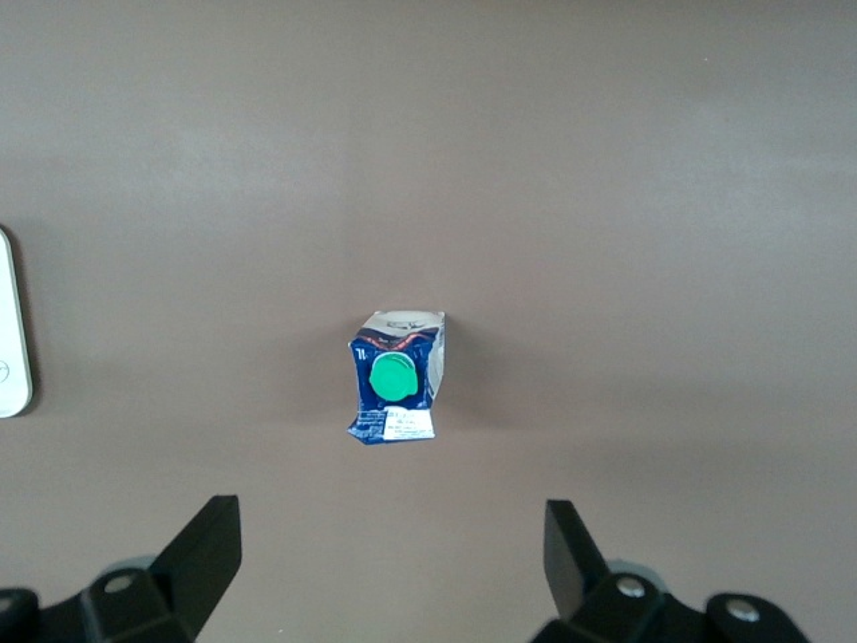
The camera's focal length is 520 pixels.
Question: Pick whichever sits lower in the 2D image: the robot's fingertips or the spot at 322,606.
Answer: the spot at 322,606

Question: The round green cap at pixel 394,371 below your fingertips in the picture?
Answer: no

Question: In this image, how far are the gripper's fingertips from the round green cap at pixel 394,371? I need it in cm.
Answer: approximately 20.1 cm

